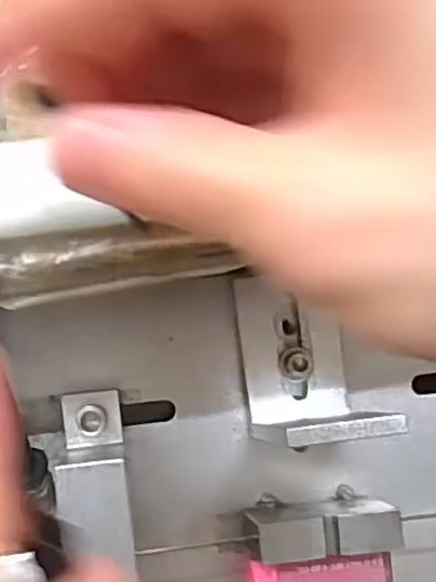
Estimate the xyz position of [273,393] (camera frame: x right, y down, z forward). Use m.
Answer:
(0.020, 0.038, 0.267)

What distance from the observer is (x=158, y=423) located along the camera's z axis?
0.868ft

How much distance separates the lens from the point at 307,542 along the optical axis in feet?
0.83

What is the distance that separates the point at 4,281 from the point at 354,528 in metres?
0.14

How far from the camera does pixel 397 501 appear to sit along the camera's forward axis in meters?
0.27

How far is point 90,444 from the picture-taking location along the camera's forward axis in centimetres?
24.9

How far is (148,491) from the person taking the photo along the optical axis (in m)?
0.26

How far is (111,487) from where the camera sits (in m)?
0.19

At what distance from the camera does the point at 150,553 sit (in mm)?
257

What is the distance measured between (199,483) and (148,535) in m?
0.03

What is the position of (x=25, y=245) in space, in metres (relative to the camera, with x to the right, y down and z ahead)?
(-0.051, -0.012, 0.193)

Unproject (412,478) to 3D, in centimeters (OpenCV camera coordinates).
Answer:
(7.3, 7.2, 27.3)

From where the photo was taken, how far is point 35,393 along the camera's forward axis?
0.26 meters

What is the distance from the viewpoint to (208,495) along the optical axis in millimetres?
265

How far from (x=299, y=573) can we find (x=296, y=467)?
1.64 inches

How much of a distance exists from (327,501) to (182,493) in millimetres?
54
